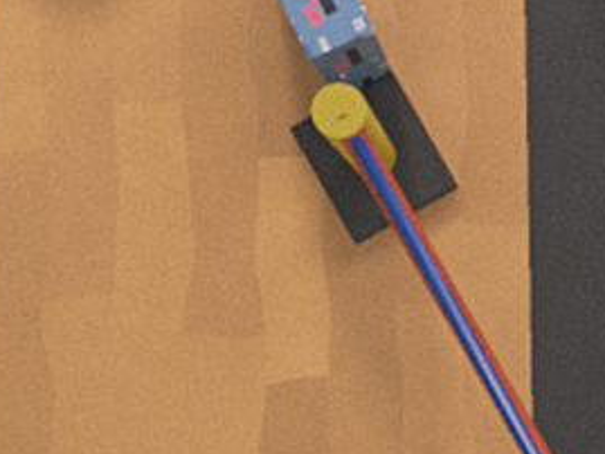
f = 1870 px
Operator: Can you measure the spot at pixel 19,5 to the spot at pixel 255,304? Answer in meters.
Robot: 0.235 m
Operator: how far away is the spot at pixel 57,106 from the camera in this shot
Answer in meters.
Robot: 1.197 m
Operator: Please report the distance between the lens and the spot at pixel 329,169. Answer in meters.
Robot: 1.162 m
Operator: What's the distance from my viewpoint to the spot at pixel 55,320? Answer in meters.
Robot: 1.190 m
